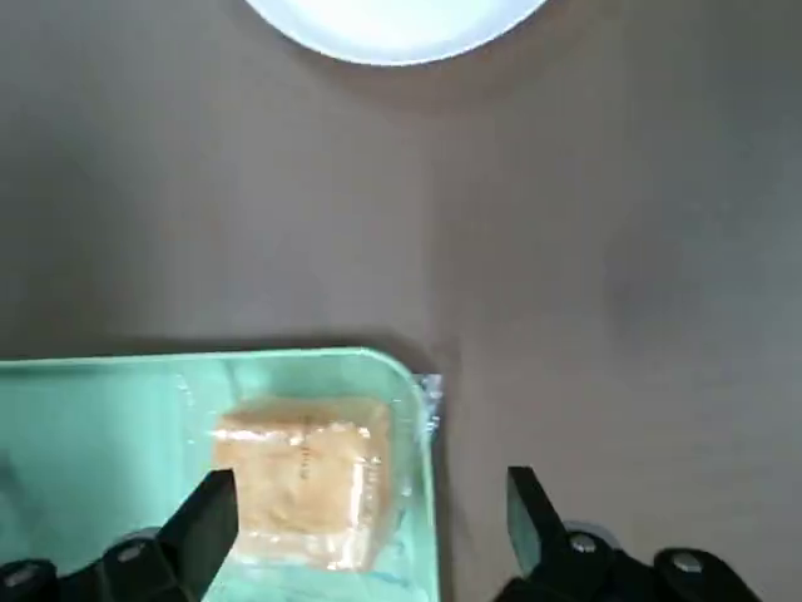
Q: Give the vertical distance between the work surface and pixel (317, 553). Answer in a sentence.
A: It's 50 millimeters up.
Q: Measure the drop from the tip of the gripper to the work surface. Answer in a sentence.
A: I'd estimate 95 millimeters.
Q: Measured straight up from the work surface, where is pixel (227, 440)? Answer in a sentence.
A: Its height is 38 millimeters.
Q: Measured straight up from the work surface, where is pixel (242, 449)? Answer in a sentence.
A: Its height is 40 millimeters.
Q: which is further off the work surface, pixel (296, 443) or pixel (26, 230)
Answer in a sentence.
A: Pixel (296, 443) is higher.
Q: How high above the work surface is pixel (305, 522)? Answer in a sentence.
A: Its height is 48 millimeters.
